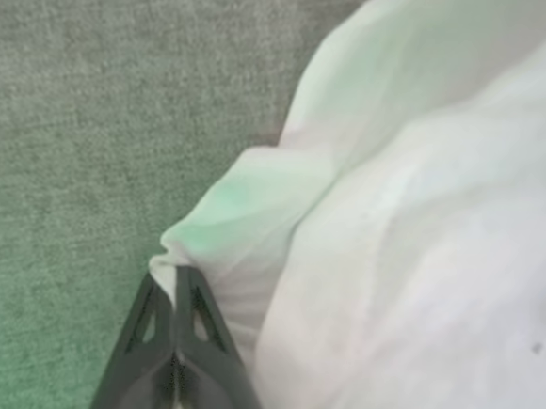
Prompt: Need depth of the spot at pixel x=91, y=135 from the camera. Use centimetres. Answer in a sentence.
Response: From where the picture was taken, the spot at pixel x=91, y=135 is about 8.1 cm away.

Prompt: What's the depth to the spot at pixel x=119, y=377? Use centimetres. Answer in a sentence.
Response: In camera coordinates, the spot at pixel x=119, y=377 has a depth of 6.6 cm.

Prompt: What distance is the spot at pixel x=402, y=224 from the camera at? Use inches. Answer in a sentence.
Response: The z-distance from the camera to the spot at pixel x=402, y=224 is 3.7 in.

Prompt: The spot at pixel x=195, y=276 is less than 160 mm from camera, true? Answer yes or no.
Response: Yes.

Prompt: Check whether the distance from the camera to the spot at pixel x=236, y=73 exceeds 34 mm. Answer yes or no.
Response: Yes.

